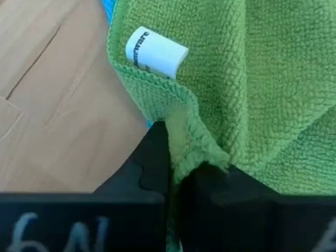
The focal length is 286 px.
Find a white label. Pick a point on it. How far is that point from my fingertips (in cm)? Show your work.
Where the fingertips would meet: pixel (168, 146), depth ~ 10.9 cm
White label: pixel (156, 50), depth ~ 11.0 cm
Forward = object depth - fingertip depth = 11.0 - 10.9 = 0.1 cm
Right of the fingertips ~ -0.5 cm
Down from the fingertips ~ -3.6 cm
Total distance = sqrt(forward**2 + right**2 + down**2) = sqrt(0.1**2 + (-0.5)**2 + (-3.6)**2) = 3.6 cm
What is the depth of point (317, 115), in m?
0.110
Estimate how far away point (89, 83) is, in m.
0.117
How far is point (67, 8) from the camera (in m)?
0.122
